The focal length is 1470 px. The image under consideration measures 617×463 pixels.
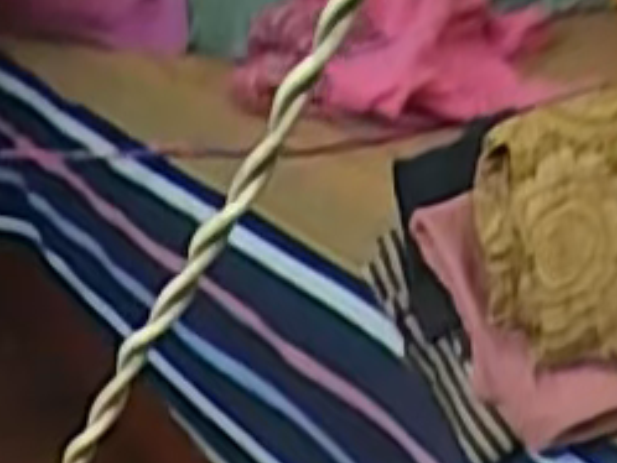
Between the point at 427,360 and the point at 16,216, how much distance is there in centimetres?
59.5

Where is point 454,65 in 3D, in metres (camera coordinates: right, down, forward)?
(0.093, -0.105, 0.934)

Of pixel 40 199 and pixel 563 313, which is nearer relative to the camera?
pixel 563 313

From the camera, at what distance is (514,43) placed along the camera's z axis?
44.53 inches

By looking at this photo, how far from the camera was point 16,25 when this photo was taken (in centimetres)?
103.0

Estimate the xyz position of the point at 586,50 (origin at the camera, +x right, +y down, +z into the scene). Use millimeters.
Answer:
(206, -134, 1092)

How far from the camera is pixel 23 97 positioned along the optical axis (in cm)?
110.1

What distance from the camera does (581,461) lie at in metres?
0.60

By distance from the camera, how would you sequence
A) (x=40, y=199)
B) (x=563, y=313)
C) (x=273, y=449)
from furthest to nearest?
(x=40, y=199) → (x=273, y=449) → (x=563, y=313)

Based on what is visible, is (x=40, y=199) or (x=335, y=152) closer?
(x=335, y=152)

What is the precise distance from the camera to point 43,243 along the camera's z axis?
1.17 metres

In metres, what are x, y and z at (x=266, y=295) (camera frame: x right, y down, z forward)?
(-0.023, 0.035, 0.810)

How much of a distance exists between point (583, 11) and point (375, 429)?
0.50 metres

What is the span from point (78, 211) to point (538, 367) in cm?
55.5

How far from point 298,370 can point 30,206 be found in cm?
39.4

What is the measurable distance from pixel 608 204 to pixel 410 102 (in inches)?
14.95

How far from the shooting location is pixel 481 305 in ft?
1.88

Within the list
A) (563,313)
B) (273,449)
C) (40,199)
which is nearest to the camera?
(563,313)

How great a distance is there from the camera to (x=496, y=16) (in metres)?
1.13

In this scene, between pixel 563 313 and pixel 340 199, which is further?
pixel 340 199

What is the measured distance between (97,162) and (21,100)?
194 mm

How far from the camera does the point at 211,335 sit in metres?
0.86

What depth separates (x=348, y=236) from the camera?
101.2 centimetres
